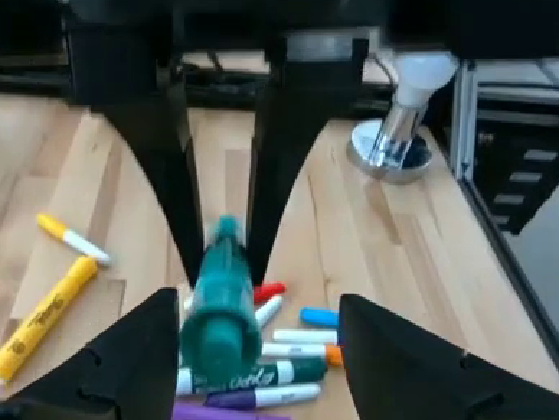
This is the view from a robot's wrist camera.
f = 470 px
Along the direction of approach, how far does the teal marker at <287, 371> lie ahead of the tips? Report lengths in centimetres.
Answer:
19.3 centimetres
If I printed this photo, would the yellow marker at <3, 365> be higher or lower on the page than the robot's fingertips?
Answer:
lower
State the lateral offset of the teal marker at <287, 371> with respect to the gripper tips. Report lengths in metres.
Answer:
right 0.037 metres
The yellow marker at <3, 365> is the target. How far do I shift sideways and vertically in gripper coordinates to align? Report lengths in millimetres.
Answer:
left 165 millimetres, down 145 millimetres
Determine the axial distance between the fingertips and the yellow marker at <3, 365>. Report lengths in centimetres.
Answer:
17.7 centimetres
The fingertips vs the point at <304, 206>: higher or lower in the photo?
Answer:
lower
